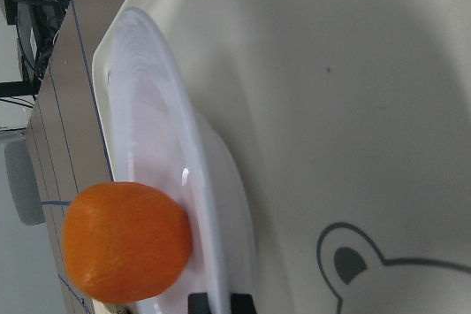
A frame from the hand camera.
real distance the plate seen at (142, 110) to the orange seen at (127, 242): 9 cm.
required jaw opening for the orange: 6 cm.
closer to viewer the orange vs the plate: The orange.
